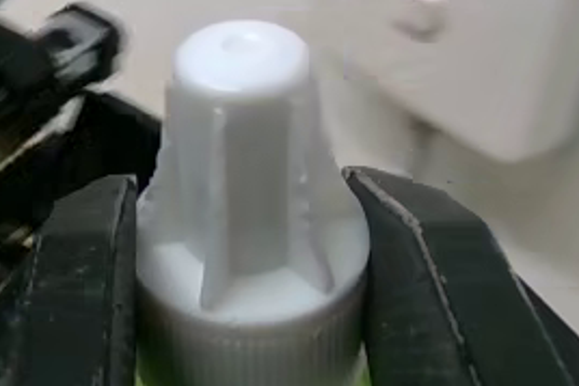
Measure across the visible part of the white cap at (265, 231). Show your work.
Actual span ≈ 2.3 cm
Endpoints: (139, 231), (366, 231)
Span in the image = 366 − 139 = 227 px
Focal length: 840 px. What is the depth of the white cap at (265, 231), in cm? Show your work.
Depth = focal length × actual span / span in the image = 840 × 2.3 / 227 = 8.5 cm
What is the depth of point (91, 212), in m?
0.085
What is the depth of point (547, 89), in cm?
19.8
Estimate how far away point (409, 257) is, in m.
0.079
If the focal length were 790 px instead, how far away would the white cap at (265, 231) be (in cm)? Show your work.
Depth = focal length × actual span / span in the image = 790 × 2.3 / 227 = 8.0 cm
